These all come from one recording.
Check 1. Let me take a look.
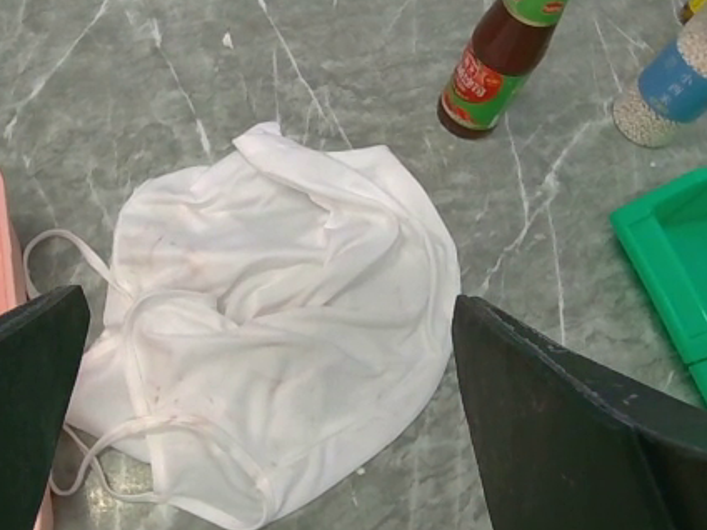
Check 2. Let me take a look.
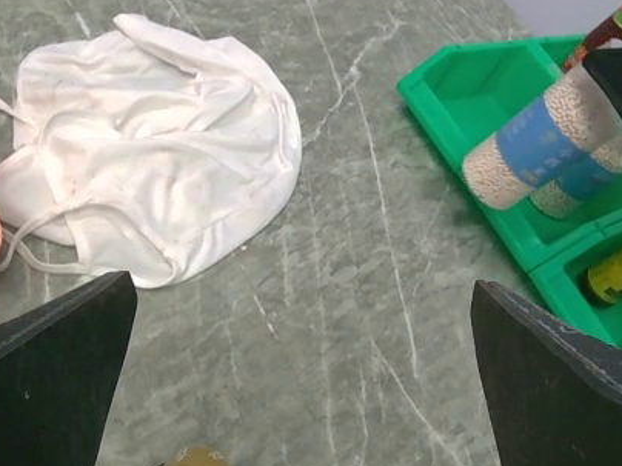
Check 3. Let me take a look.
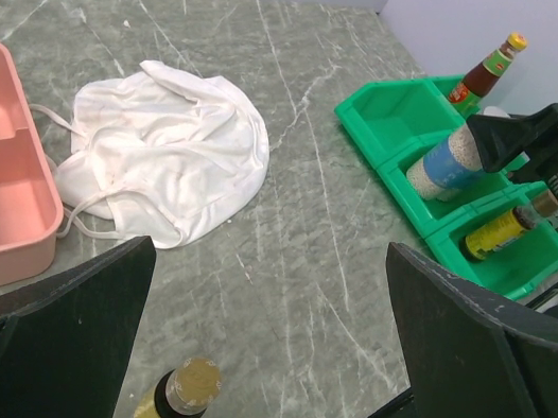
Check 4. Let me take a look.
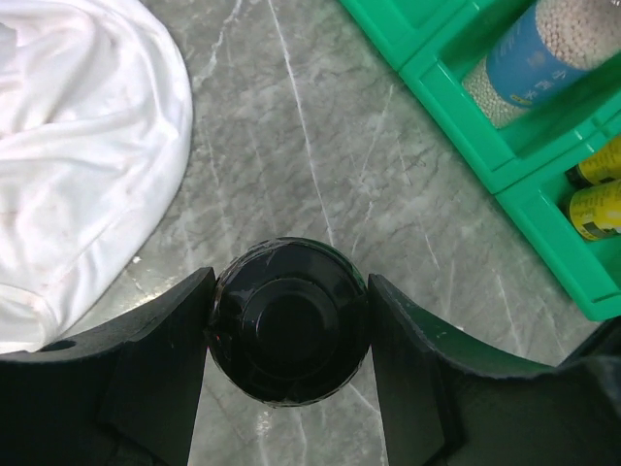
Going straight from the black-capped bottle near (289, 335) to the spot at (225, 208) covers 6.9 inches.
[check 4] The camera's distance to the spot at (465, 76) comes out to 12.8 inches.
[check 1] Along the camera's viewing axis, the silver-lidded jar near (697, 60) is 19.7 inches out.
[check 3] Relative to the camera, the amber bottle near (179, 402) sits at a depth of 9.3 inches.
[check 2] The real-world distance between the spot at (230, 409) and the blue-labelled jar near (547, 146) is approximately 12.0 inches.
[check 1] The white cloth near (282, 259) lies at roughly 17.2 inches from the camera.
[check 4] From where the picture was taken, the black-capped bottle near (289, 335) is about 4.8 inches away.
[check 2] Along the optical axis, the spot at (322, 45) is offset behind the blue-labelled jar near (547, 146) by 8.7 inches.
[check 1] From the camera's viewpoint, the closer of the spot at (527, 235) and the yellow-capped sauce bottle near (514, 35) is the yellow-capped sauce bottle near (514, 35).
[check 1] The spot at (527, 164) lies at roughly 21.7 inches from the camera.
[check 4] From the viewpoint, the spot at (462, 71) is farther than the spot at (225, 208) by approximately 1.9 inches.
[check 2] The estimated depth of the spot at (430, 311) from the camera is 20.7 inches.
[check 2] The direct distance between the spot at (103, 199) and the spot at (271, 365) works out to 6.8 inches.
